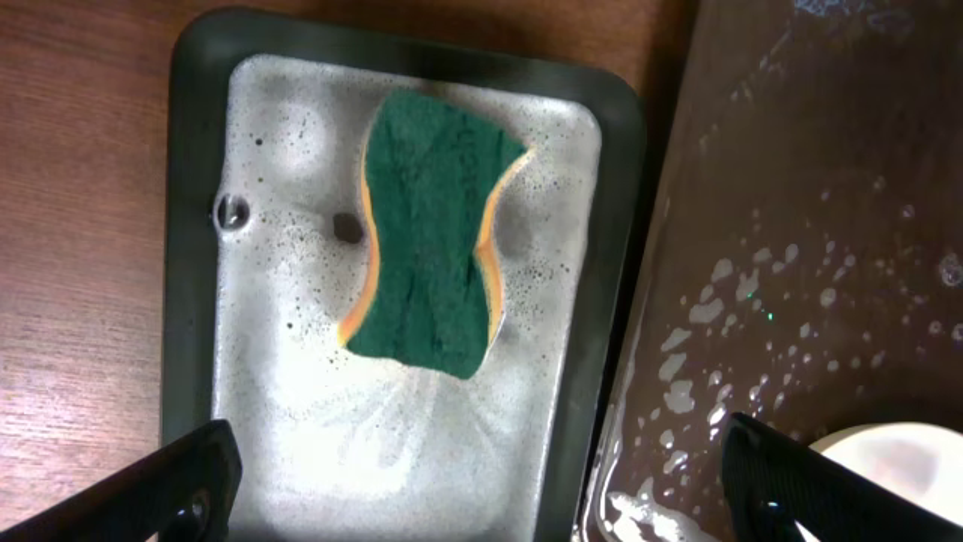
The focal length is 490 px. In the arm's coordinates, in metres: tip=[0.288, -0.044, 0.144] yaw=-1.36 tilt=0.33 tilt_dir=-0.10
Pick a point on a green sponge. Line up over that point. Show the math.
Green sponge: pixel (423, 321)
Where the gripper would land: (453, 310)
Offset right in the picture ~ -0.013 m
Offset up in the picture ~ -0.004 m
Picture right, in the arm's axes = (cos(yaw), sin(yaw)) = (cos(-1.36), sin(-1.36)) = (0.209, -0.978)
Picture up, in the arm's axes = (-sin(yaw), cos(yaw)) = (0.978, 0.209)
Move = offset right * picture right + offset up * picture up = -0.013 * (0.209, -0.978) + (-0.004) * (0.978, 0.209) = (-0.007, 0.012) m
Target = tip + move = (0.288, -0.044) + (-0.007, 0.012) = (0.281, -0.032) m
Distance to move = sqrt((-0.007)**2 + 0.012**2) = 0.014 m
Lined up before the move (within 0.02 m)? 0.014 < 0.02, so yes
